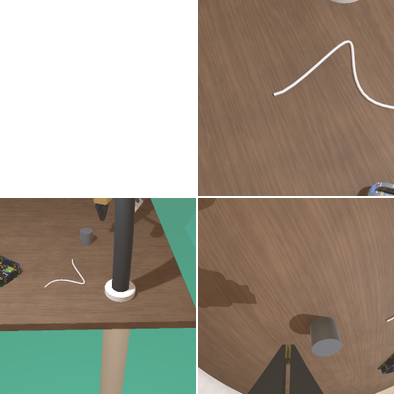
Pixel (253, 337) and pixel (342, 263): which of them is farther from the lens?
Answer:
Pixel (253, 337).
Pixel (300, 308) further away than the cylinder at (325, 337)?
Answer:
Yep.
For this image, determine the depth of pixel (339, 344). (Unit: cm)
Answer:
16 cm.
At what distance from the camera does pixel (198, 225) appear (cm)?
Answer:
12 cm.
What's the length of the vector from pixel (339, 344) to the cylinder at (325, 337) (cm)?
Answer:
3 cm.
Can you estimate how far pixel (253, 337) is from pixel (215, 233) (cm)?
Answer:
19 cm.
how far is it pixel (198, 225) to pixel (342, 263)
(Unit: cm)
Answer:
20 cm.
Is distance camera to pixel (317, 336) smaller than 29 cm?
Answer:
Yep.
